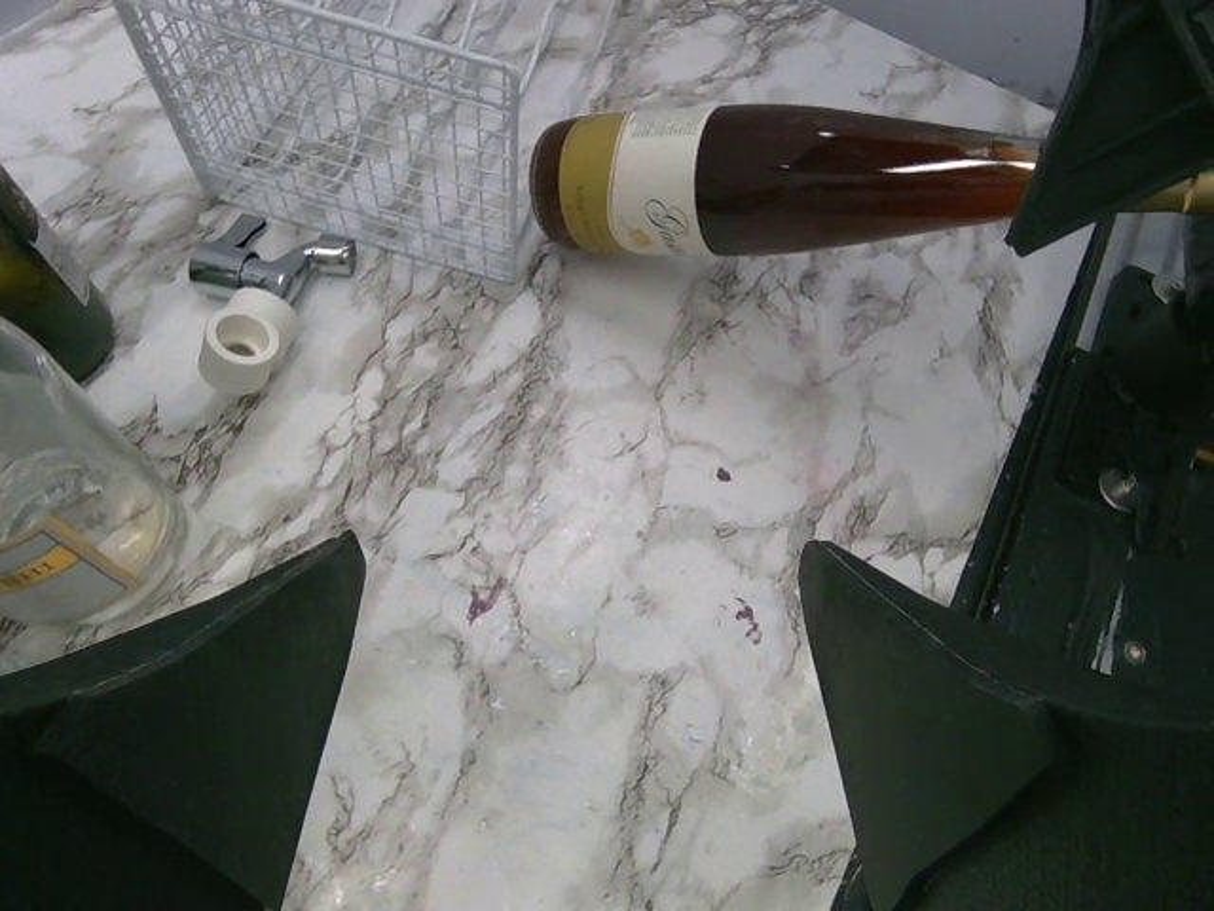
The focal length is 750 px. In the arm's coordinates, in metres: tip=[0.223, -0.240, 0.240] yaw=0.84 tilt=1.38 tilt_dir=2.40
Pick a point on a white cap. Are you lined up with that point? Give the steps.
White cap: pixel (251, 333)
Where the gripper would land if lowered vertically: (553, 740)
Offset right in the picture ≈ -0.162 m
Offset up in the picture ≈ 0.185 m
Picture right, in the arm's axes = (cos(yaw), sin(yaw)) = (cos(0.84), sin(0.84)) = (0.667, 0.745)
Picture up, in the arm's axes = (-sin(yaw), cos(yaw)) = (-0.745, 0.667)
Move = offset right · picture right + offset up · picture up = -0.162 · (0.667, 0.745) + 0.185 · (-0.745, 0.667) = (-0.246, 0.003) m
New position = tip + move = (0.223, -0.240) + (-0.246, 0.003) = (-0.023, -0.237) m
Distance to move = √((-0.246)² + 0.003²) = 0.246 m
Lined up (within 0.02 m)? 0.246 ≥ 0.02, so no
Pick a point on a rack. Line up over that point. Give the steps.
Rack: pixel (403, 152)
Where the gripper would land if lowered vertically: (553, 740)
Offset right in the picture ≈ -0.118 m
Offset up in the picture ≈ 0.371 m
Picture right, in the arm's axes = (cos(yaw), sin(yaw)) = (cos(0.84), sin(0.84)) = (0.667, 0.745)
Picture up, in the arm's axes = (-sin(yaw), cos(yaw)) = (-0.745, 0.667)
Move = offset right · picture right + offset up · picture up = -0.118 · (0.667, 0.745) + 0.371 · (-0.745, 0.667) = (-0.355, 0.160) m
New position = tip + move = (0.223, -0.240) + (-0.355, 0.160) = (-0.132, -0.080) m
Distance to move = √((-0.355)² + 0.160²) = 0.389 m
Lined up to begin with (within 0.02 m)? 0.389 ≥ 0.02, so no
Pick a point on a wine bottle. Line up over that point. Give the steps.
Wine bottle: pixel (735, 179)
Where the gripper would land if lowered vertically: (553, 740)
Offset right in the picture ≈ 0.074 m
Offset up in the picture ≈ 0.235 m
Picture right, in the arm's axes = (cos(yaw), sin(yaw)) = (cos(0.84), sin(0.84)) = (0.667, 0.745)
Picture up, in the arm's axes = (-sin(yaw), cos(yaw)) = (-0.745, 0.667)
Move = offset right · picture right + offset up · picture up = 0.074 · (0.667, 0.745) + 0.235 · (-0.745, 0.667) = (-0.126, 0.212) m
New position = tip + move = (0.223, -0.240) + (-0.126, 0.212) = (0.097, -0.028) m
Distance to move = √((-0.126)² + 0.212²) = 0.247 m
Lined up to begin with (within 0.02 m)? 0.247 ≥ 0.02, so no
